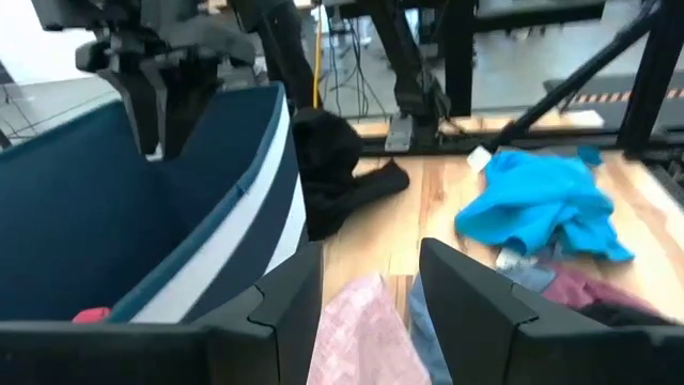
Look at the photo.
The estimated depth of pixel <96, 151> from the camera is 42cm.
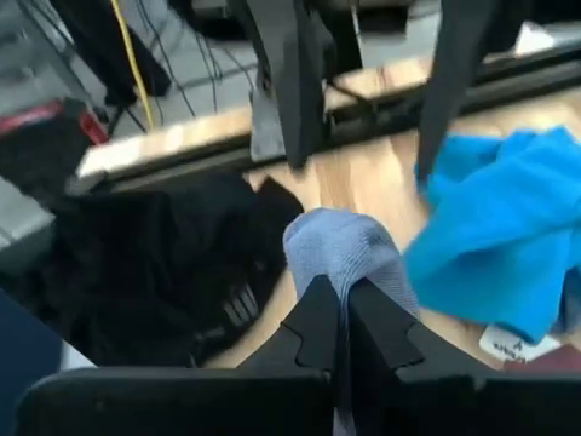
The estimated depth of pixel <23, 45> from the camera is 224cm.
